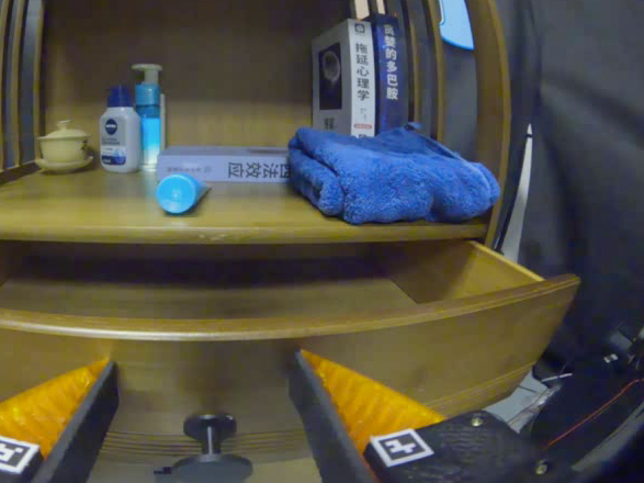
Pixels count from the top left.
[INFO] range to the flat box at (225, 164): 39.8 centimeters
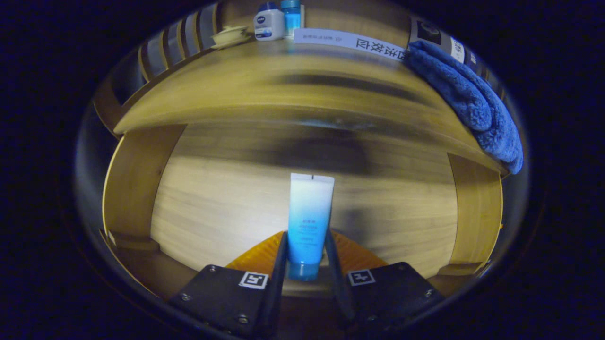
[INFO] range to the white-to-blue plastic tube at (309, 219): 12.2 centimeters
